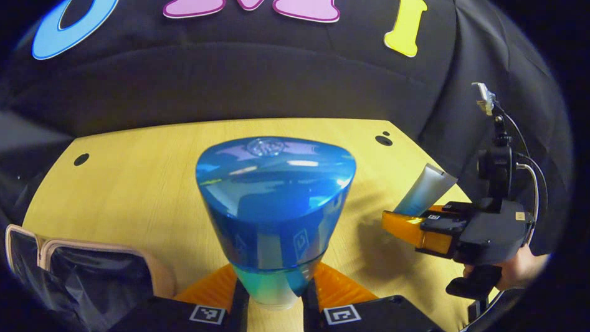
point (157, 90) range from camera - 0.357 m
depth to point (290, 30) - 0.335 m
farther from camera (point (386, 73) vs point (361, 240)) - Point (386, 73)
camera depth of point (413, 249) - 0.270 m
point (403, 228) distance to camera - 0.219 m
point (402, 87) depth from viewpoint - 0.541 m
